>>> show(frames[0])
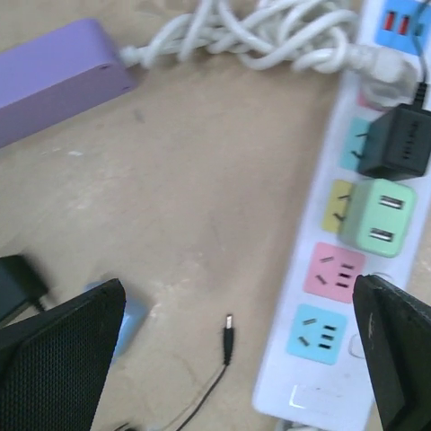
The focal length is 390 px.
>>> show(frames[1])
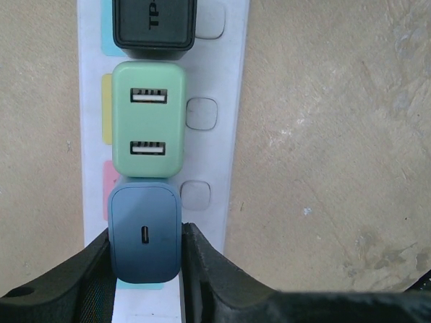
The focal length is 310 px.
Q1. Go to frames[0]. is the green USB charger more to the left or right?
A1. right

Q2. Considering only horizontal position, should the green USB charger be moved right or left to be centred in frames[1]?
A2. right

